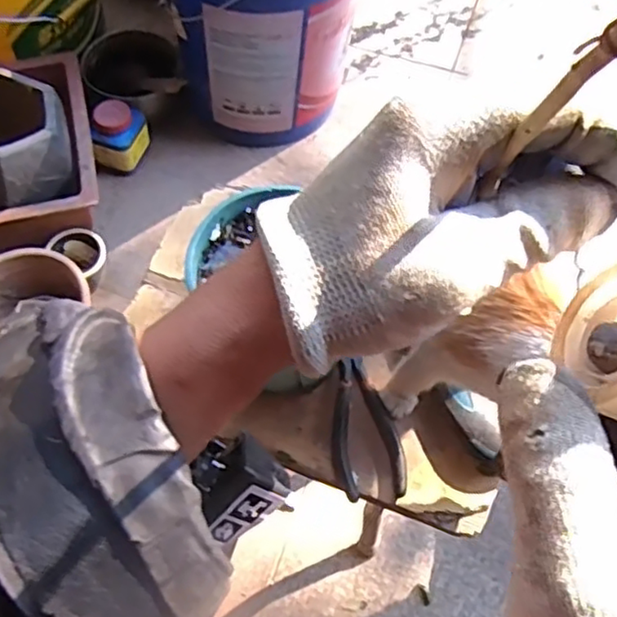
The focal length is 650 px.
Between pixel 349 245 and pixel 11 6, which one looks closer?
pixel 349 245

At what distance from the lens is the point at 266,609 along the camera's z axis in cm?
75.6

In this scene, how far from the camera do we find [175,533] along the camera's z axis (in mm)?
212

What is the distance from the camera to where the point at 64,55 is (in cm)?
95.7

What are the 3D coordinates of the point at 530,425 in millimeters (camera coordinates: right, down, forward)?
(62, 33, 195)

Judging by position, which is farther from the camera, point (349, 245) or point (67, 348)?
point (67, 348)

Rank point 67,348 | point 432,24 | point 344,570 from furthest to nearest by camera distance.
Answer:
point 432,24 > point 344,570 > point 67,348

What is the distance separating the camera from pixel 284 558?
0.785m

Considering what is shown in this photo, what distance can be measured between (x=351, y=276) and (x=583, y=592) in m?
0.106

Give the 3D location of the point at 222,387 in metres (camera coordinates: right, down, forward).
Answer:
(-0.031, 0.028, 0.228)

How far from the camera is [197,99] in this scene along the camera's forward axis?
1016 millimetres

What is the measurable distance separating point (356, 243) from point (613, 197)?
0.086 m

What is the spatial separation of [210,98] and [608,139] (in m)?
0.886

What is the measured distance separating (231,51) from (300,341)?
0.817 metres

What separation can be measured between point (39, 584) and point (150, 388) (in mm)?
72

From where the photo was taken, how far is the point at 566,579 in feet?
0.603

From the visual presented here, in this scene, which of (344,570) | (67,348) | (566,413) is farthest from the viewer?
(344,570)

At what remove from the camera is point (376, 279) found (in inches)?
8.06

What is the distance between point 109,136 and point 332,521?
2.103ft

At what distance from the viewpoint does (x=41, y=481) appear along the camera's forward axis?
211mm

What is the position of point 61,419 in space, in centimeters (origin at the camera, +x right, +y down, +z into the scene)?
(-8.4, 3.8, 21.3)

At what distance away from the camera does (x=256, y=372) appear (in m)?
0.228
